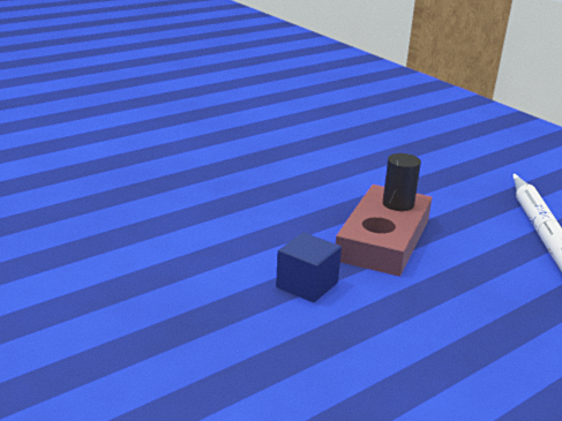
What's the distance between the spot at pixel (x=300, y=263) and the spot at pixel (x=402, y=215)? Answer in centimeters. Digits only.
8.5
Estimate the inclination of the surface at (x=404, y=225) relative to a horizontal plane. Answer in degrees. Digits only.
0
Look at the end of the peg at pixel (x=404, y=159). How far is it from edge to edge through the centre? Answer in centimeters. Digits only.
1.8
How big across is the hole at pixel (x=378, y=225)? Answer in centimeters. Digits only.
1.8
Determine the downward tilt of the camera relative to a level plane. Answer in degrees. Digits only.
28
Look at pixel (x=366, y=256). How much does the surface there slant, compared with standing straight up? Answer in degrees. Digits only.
0
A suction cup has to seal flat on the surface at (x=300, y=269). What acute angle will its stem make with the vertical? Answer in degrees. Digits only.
90
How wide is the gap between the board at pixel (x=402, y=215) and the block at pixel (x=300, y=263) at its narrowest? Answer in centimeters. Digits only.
1.8
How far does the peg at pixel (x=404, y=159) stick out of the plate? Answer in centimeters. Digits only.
2.7
